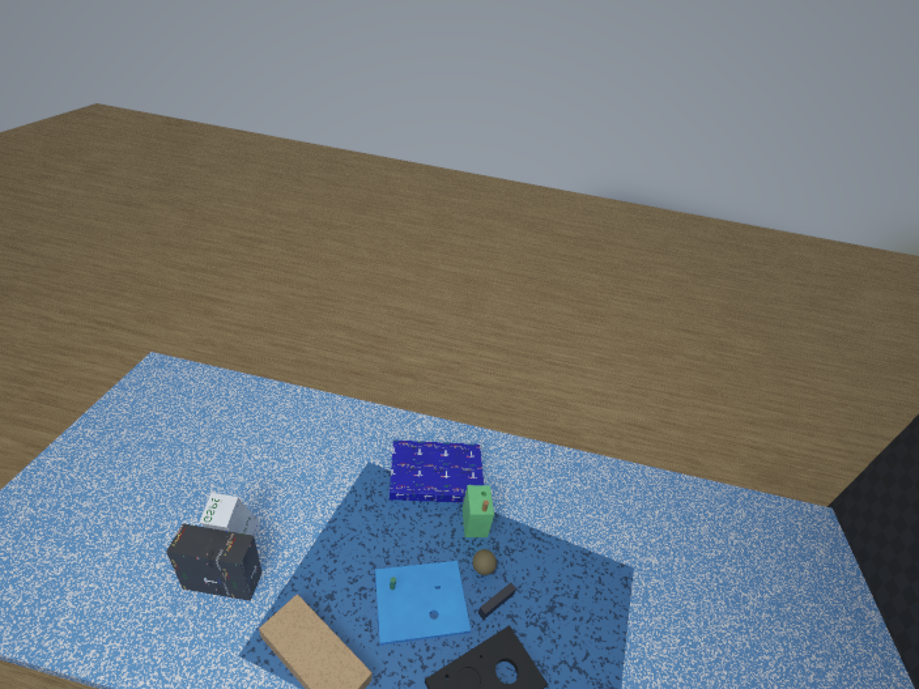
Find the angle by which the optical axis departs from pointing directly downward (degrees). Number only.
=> 52
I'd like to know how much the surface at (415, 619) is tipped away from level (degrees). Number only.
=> 0
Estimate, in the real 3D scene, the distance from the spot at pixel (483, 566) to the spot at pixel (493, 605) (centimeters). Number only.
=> 6.3
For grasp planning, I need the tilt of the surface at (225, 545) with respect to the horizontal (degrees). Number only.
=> 0
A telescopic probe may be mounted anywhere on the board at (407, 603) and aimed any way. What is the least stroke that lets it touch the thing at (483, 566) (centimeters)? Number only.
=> 2.5
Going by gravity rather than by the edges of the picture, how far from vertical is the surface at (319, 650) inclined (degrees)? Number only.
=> 90
